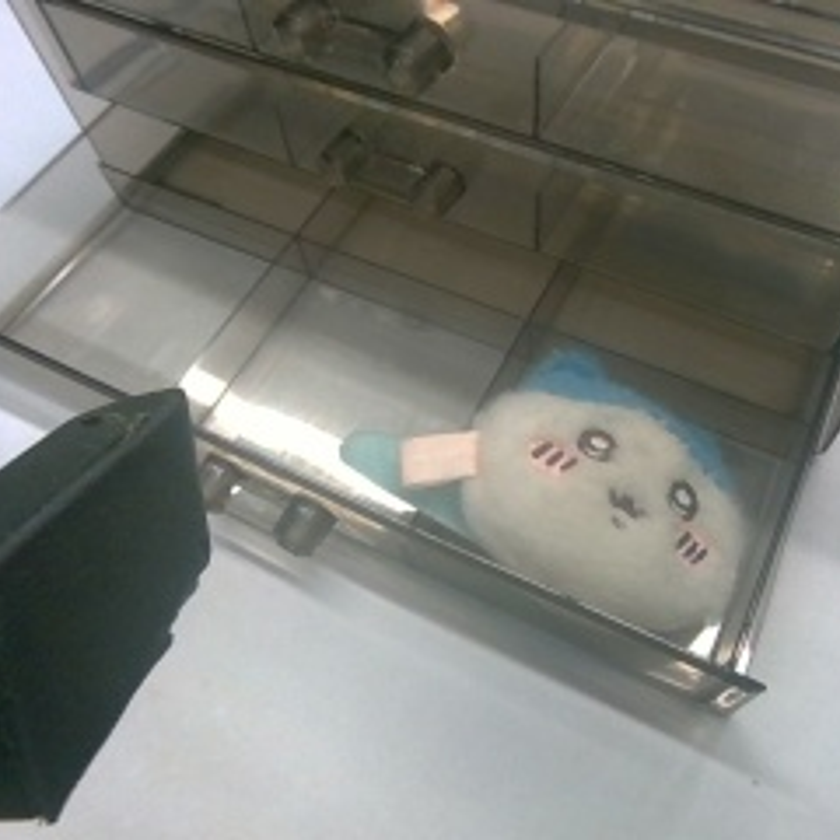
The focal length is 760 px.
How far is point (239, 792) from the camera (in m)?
0.158
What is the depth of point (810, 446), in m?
0.179
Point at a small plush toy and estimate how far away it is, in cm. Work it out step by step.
Location: (579, 481)
Endpoints: (508, 564), (625, 385)
Span in the image = sqrt((625 - 508)**2 + (564 - 385)**2) = 214 px
Physical span ~ 4.6 cm
Distance from the camera = focal length * physical span / span in the image = 760 * 4.6 / 214 = 16.3 cm
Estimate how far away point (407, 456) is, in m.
0.159
